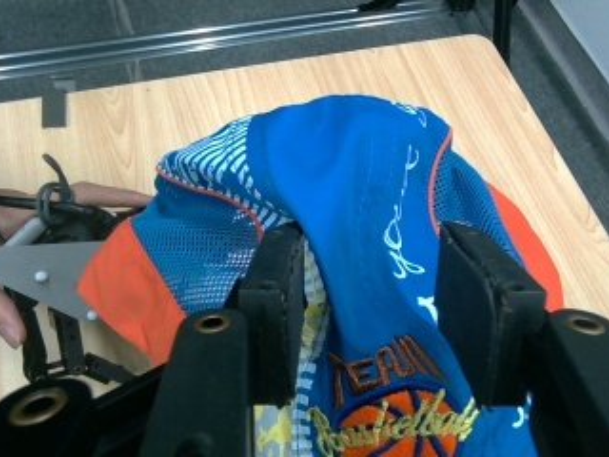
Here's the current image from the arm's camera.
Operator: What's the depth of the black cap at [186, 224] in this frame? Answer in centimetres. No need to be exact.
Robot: no black cap in view
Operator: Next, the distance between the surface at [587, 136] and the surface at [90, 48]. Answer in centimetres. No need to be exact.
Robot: around 156 cm
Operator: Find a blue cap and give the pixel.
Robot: [362, 218]
